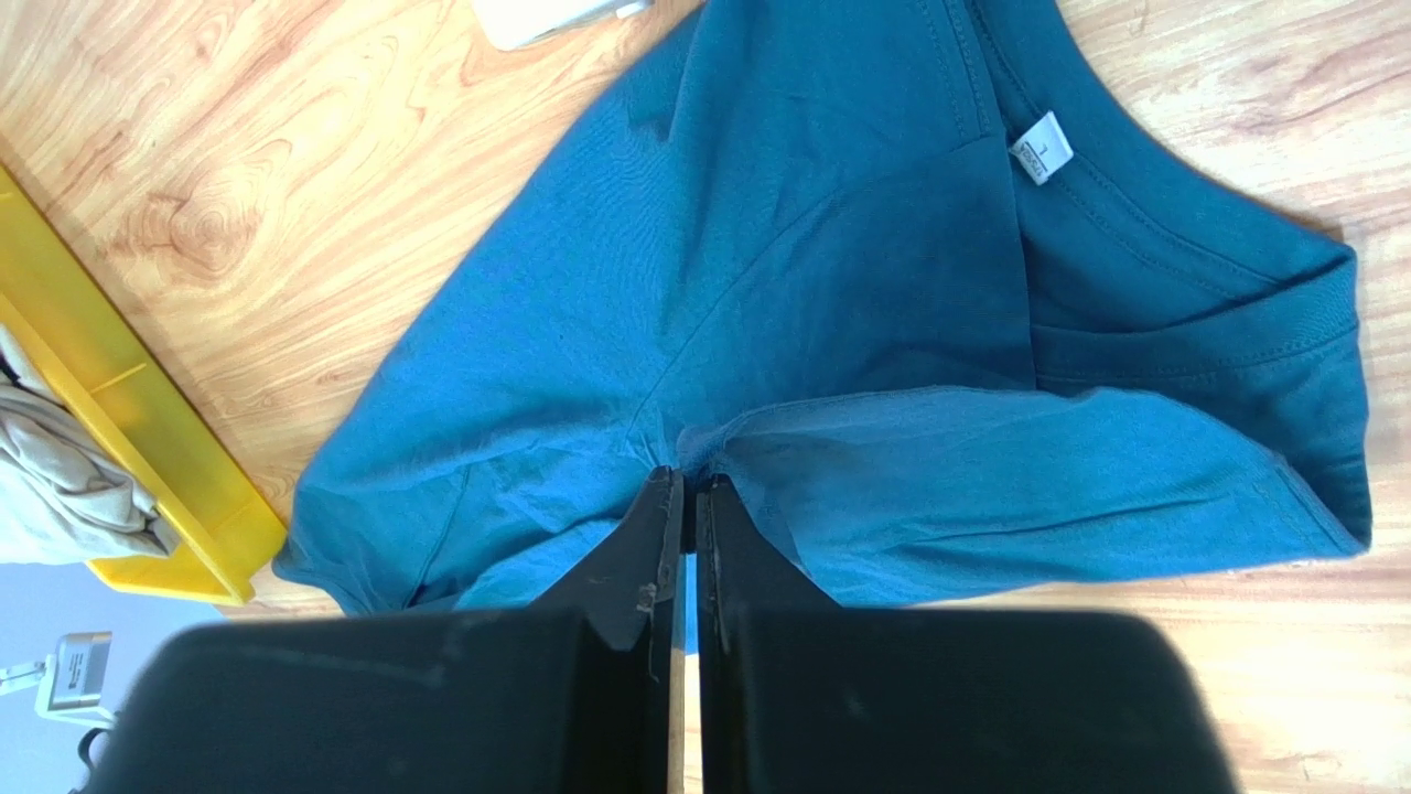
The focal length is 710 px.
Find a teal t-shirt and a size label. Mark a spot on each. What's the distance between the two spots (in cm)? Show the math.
Teal t-shirt: at (860, 263), depth ≈ 23.6 cm
Size label: at (1041, 150), depth ≈ 19.9 cm
Offset across the image ≈ 4.9 cm
Depth offset = 23.6 − 19.9 = 3.7 cm
Straight-line distance = √(offset across the image² + depth offset²) = √(4.9² + 3.7²) = 6.1 cm
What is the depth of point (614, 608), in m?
0.077
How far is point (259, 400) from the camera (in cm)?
48.1
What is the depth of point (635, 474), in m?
0.345
